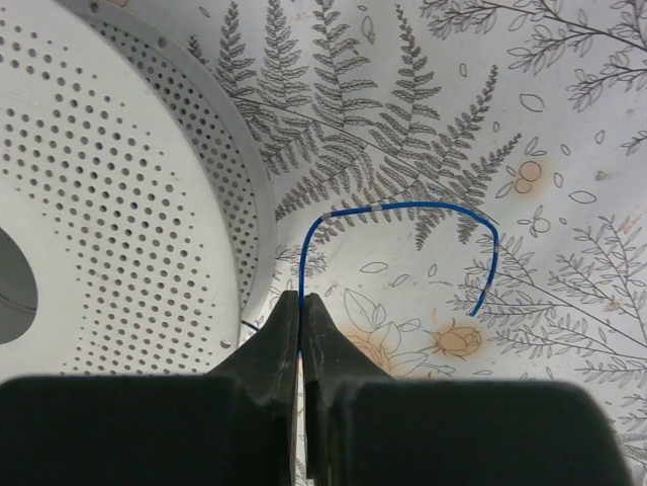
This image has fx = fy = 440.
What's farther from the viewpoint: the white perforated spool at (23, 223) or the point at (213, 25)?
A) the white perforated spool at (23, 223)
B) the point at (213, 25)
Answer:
B
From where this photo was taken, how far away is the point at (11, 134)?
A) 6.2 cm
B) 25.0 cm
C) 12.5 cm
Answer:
C
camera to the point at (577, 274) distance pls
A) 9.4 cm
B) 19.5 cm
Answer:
B
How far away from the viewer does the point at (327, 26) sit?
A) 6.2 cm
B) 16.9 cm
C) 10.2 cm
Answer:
B
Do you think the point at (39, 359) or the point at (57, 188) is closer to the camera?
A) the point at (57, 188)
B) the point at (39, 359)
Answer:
A
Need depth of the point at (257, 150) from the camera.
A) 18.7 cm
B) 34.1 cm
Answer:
A
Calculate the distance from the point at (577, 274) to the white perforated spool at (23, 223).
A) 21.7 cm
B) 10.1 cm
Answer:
A
